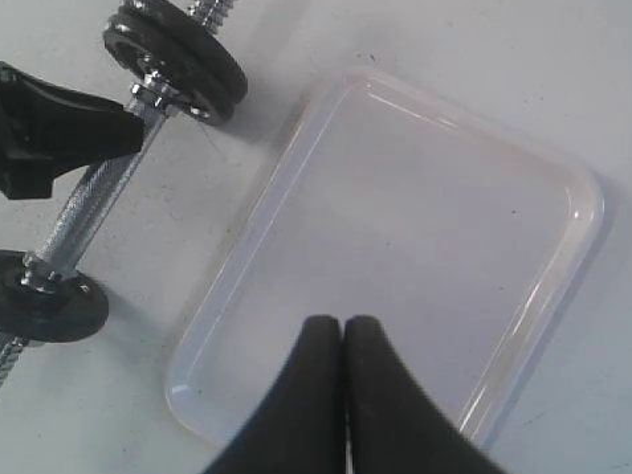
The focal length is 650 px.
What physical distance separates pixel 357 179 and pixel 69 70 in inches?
9.70

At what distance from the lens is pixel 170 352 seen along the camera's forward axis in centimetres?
45.1

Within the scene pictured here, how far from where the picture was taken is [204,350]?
446 mm

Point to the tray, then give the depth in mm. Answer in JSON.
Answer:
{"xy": [437, 207], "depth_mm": 431}

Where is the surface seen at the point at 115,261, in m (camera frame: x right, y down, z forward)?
(-0.143, 0.018, 0.473)

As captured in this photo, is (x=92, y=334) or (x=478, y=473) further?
(x=92, y=334)

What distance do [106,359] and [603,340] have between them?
12.85 inches

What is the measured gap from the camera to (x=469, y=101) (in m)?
0.441

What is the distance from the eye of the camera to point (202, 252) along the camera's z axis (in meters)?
0.461

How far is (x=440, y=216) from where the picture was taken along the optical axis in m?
0.430

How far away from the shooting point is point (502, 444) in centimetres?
39.5

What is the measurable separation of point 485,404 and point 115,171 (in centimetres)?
26.7

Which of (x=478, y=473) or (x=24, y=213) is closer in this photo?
(x=478, y=473)

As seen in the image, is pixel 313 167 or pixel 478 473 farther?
pixel 313 167

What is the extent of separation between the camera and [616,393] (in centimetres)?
38.7

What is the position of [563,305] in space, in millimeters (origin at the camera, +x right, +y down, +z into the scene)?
(153, 42, 403)

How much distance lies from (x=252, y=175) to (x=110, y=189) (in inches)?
3.99

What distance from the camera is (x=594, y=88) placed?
425 mm
